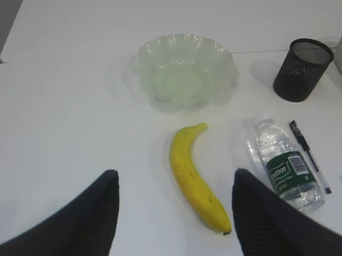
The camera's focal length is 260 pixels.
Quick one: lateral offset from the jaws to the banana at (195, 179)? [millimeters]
right: 34 millimeters

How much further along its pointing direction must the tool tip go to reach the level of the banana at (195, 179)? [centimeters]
24.1 centimeters

